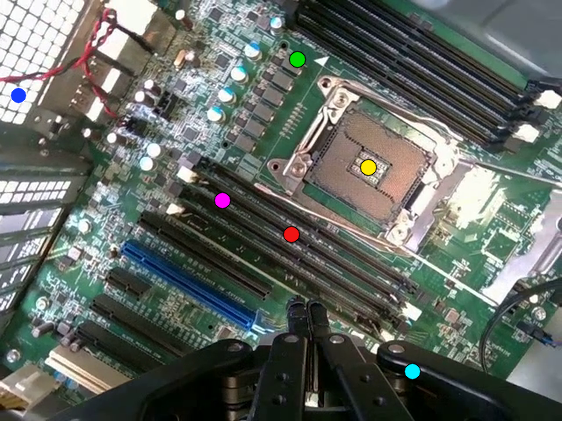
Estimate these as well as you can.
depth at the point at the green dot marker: 192 mm.
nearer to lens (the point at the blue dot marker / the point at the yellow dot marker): The point at the blue dot marker.
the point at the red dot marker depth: 203 mm.
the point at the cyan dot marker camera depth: 95 mm.
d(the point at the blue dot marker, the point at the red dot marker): 151 mm.
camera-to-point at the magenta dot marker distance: 207 mm.
